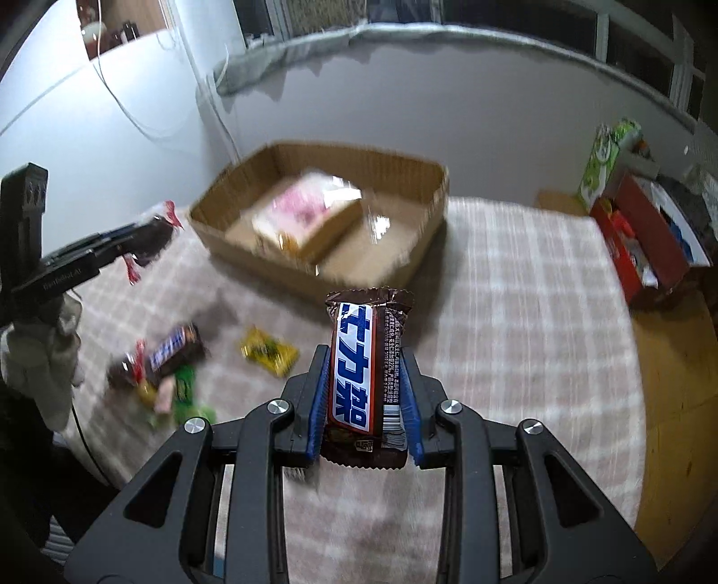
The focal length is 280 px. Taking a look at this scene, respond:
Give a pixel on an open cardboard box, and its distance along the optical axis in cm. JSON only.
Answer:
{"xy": [431, 180], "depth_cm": 26.8}

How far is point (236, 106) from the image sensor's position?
2.007ft

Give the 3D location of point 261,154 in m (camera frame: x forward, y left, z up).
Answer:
(0.337, 0.136, 0.180)

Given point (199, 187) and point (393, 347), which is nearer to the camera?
point (393, 347)

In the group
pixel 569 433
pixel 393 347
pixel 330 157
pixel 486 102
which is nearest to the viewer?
pixel 393 347

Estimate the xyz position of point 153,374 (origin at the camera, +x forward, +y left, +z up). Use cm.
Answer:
(20.6, 20.3, -8.9)

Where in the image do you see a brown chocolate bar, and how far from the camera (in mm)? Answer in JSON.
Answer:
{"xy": [366, 364], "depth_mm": 101}

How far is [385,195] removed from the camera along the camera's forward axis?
313 millimetres

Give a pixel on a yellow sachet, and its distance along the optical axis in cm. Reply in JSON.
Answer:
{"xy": [269, 351], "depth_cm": 22.1}

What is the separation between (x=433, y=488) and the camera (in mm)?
144

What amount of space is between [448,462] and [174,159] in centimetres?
78.9

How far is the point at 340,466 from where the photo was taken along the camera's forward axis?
0.16 metres

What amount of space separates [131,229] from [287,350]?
0.553ft

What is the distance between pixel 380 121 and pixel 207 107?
51.2cm

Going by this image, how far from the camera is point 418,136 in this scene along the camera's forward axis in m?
0.63

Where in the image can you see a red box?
[646, 243]

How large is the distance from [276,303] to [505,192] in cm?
74.0

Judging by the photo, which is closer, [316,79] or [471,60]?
[471,60]

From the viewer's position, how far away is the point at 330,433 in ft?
0.31

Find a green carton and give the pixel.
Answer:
(601,157)

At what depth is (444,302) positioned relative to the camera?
0.23 metres

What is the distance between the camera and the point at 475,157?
2.104 ft
